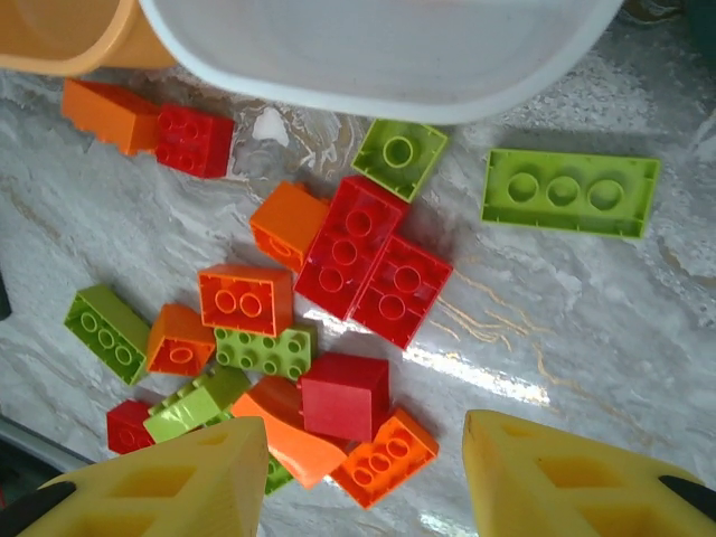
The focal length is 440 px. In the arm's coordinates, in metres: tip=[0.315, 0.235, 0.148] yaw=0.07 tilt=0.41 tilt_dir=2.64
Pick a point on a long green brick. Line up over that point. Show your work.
Long green brick: pixel (571, 194)
Going straight down, the gripper lands at: (454, 282)
Gap right in the image ≈ 0.048 m
Gap up in the image ≈ 0.044 m
Image right, in the arm's axes = (cos(yaw), sin(yaw)) = (cos(0.07), sin(0.07)) = (0.998, 0.070)
Image up, in the arm's axes = (-sin(yaw), cos(yaw)) = (-0.070, 0.998)
Move = gap right × image right + gap up × image up = 0.048 × (0.998, 0.070) + 0.044 × (-0.070, 0.998) = (0.045, 0.047) m
Target = tip + move = (0.315, 0.235) + (0.045, 0.047) = (0.360, 0.282) m
Length of the move = √(0.045² + 0.047²) = 0.065 m
Lined up to begin with (within 0.02 m)? 0.065 ≥ 0.02, so no
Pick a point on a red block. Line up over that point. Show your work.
Red block: pixel (345, 394)
Going straight down, the gripper lands at: (454, 282)
Gap right in the image ≈ -0.049 m
Gap up in the image ≈ -0.054 m
Image right, in the arm's axes = (cos(yaw), sin(yaw)) = (cos(0.07), sin(0.07)) = (0.998, 0.070)
Image up, in the arm's axes = (-sin(yaw), cos(yaw)) = (-0.070, 0.998)
Move = gap right × image right + gap up × image up = -0.049 × (0.998, 0.070) + (-0.054) × (-0.070, 0.998) = (-0.045, -0.057) m
Target = tip + move = (0.315, 0.235) + (-0.045, -0.057) = (0.270, 0.178) m
Length of the move = √((-0.045)² + (-0.057)²) = 0.073 m
Lined up to begin with (within 0.02 m)? 0.073 ≥ 0.02, so no
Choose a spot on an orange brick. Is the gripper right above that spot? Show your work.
Orange brick: pixel (386, 457)
Going straight down, the gripper lands at: (454, 282)
Gap right in the image ≈ -0.034 m
Gap up in the image ≈ -0.101 m
Image right, in the arm's axes = (cos(yaw), sin(yaw)) = (cos(0.07), sin(0.07)) = (0.998, 0.070)
Image up, in the arm's axes = (-sin(yaw), cos(yaw)) = (-0.070, 0.998)
Move = gap right × image right + gap up × image up = -0.034 × (0.998, 0.070) + (-0.101) × (-0.070, 0.998) = (-0.027, -0.103) m
Target = tip + move = (0.315, 0.235) + (-0.027, -0.103) = (0.288, 0.132) m
Length of the move = √((-0.027)² + (-0.103)²) = 0.106 m
Lined up (within 0.02 m)? 0.106 ≥ 0.02, so no
